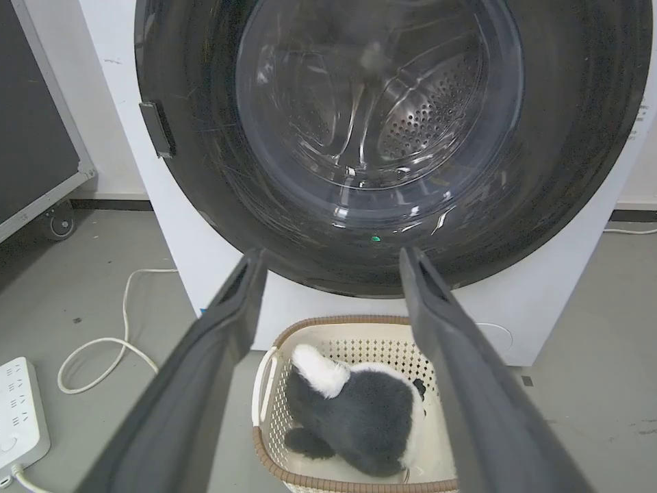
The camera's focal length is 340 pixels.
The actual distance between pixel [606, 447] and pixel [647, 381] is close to 180 millimetres.
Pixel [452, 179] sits 416 millimetres from the camera.
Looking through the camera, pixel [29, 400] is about 609 millimetres away.
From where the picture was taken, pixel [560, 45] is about 275 millimetres away.
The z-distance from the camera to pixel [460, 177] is 410 millimetres.
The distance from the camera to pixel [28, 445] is 542 millimetres.
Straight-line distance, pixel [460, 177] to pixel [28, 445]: 787 millimetres.
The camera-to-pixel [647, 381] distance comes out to 570 millimetres.
